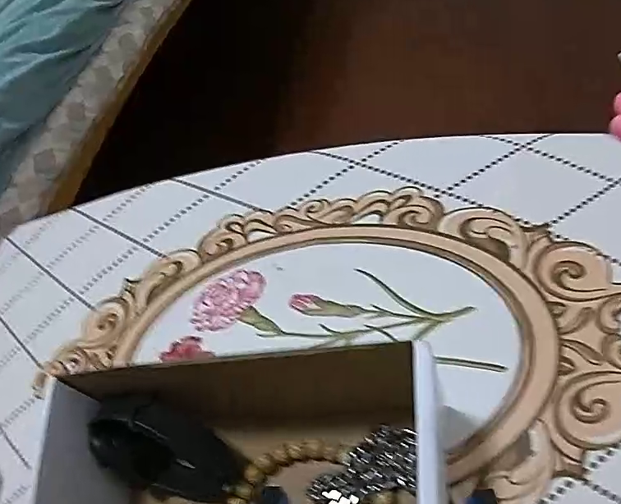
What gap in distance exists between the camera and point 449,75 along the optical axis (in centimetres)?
109.6

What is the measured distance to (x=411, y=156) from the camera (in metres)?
0.324

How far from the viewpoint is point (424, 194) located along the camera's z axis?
0.302 m

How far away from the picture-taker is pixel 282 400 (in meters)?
0.218

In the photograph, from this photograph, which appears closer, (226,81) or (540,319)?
(540,319)

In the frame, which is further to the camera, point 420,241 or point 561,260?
point 420,241

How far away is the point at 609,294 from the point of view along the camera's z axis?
0.227 meters

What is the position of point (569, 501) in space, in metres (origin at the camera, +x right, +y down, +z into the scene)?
(0.112, 0.104, 0.178)

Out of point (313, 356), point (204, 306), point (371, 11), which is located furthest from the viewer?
point (371, 11)

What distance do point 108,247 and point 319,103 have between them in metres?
0.873

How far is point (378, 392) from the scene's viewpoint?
0.206 meters

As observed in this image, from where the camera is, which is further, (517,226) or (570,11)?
(570,11)

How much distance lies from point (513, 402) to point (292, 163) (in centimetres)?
22.0

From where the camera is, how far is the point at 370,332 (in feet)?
0.849

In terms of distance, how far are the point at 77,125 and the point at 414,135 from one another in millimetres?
649

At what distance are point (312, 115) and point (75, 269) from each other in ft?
2.795

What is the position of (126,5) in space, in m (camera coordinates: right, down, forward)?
(-0.310, -0.425, 0.736)

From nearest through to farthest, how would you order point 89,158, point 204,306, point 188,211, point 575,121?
point 204,306, point 188,211, point 89,158, point 575,121

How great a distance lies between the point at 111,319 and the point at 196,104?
111.5cm

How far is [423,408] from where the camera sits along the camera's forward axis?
6.08 inches

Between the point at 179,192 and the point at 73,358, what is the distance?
0.474ft

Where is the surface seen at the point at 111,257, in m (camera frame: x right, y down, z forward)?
(-0.152, -0.002, 0.368)

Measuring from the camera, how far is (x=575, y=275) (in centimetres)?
24.0
